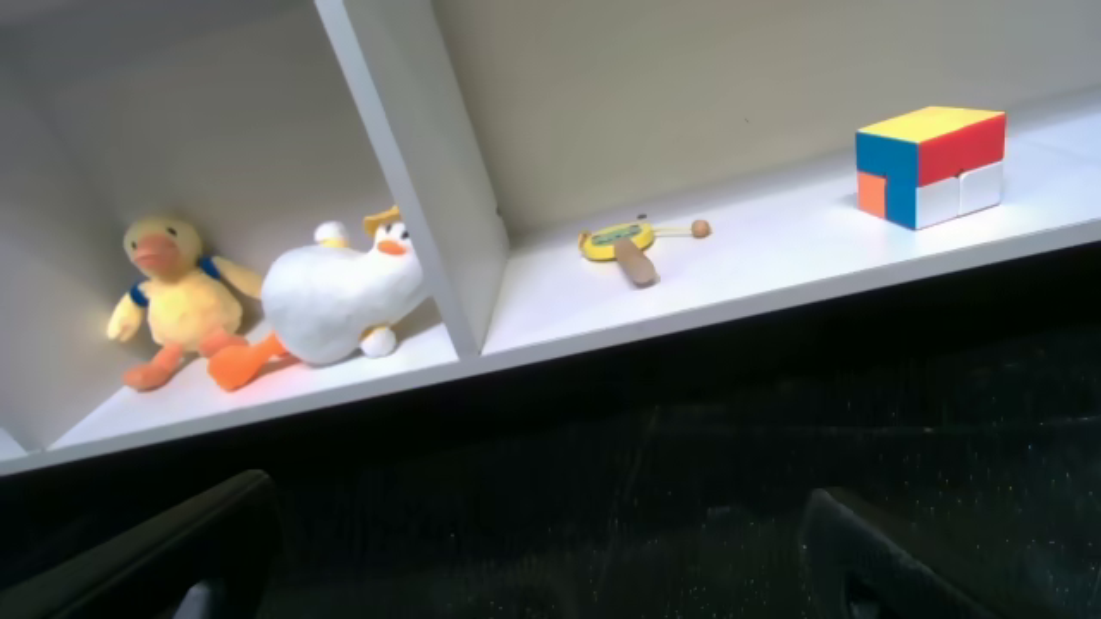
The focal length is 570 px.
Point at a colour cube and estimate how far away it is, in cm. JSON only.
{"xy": [931, 153], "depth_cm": 28.9}
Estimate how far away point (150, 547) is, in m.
0.07
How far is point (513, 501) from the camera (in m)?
0.34
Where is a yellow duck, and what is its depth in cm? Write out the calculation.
Location: (193, 306)
Edge pixels: (170, 377), (197, 235)
Size in pixels = √((197 - 170)² + (377 - 235)²) = 145 px
Real size ≈ 11.1 cm
Distance = focal length × real size / size in pixels = 570 × 11.1 / 145 = 43.6 cm
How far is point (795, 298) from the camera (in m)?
0.29
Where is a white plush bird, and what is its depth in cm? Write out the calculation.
Location: (338, 293)
Edge pixels: (297, 248), (325, 363)
Size in pixels = √((325 - 297)² + (363 - 248)²) = 118 px
Real size ≈ 7.4 cm
Distance = focal length × real size / size in pixels = 570 × 7.4 / 118 = 35.7 cm
